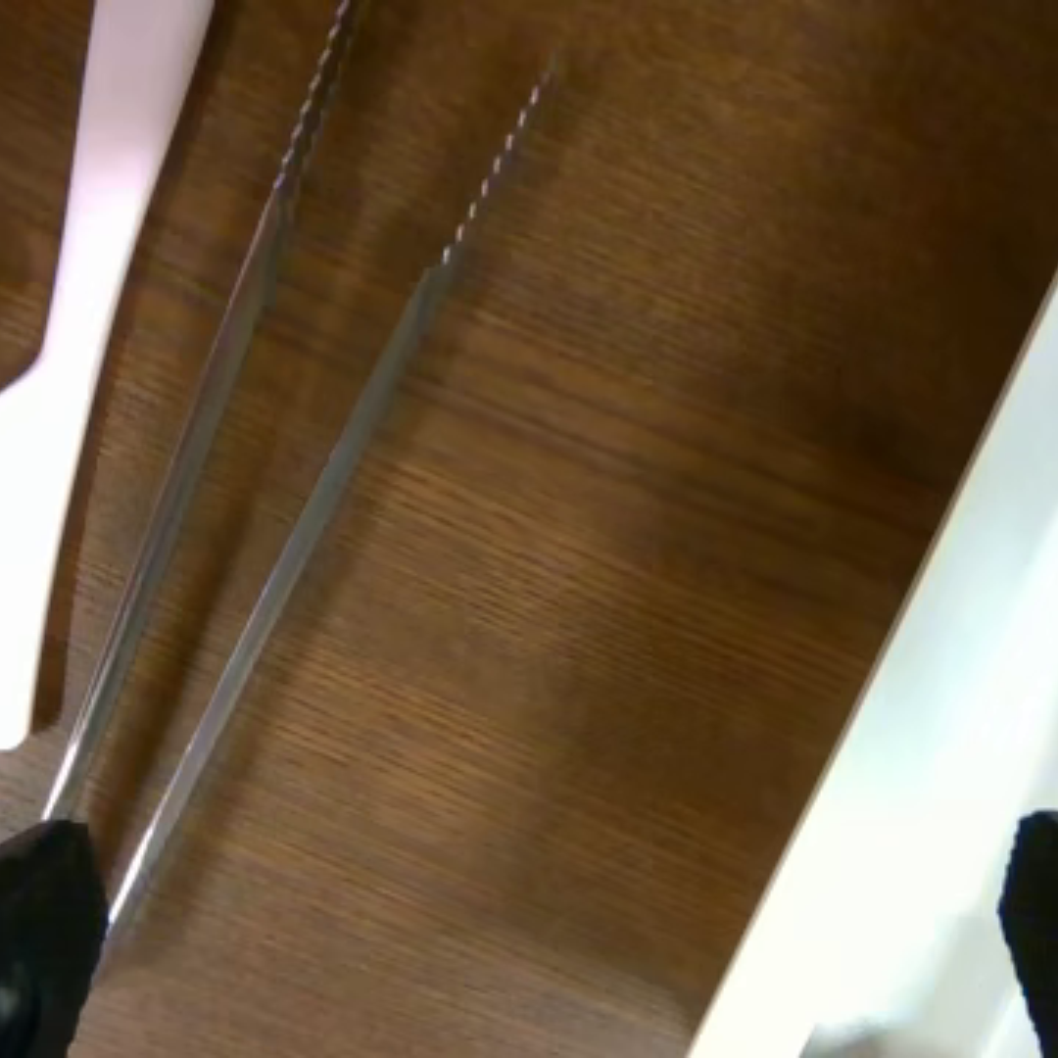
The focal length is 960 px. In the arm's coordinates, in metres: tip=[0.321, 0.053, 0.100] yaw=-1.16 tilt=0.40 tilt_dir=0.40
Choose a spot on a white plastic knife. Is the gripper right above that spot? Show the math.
White plastic knife: at (1, 533)
Spot straight below the gripper: (556, 661)
Error right in the image: about -0.116 m
Error up in the image: about 0.027 m
Image right, in the arm's axes = (cos(yaw), sin(yaw)) = (cos(-1.16), sin(-1.16)) = (0.399, -0.917)
Image up, in the arm's axes = (-sin(yaw), cos(yaw)) = (0.917, 0.399)
Move = error right * image right + error up * image up = -0.116 * (0.399, -0.917) + 0.027 * (0.917, 0.399) = (-0.022, 0.117) m
Goal = tip + move = (0.321, 0.053) + (-0.022, 0.117) = (0.299, 0.170) m
Length of the move = sqrt((-0.022)^2 + 0.117^2) = 0.119 m
Lined up (within 0.02 m)? 0.119 >= 0.02, so no
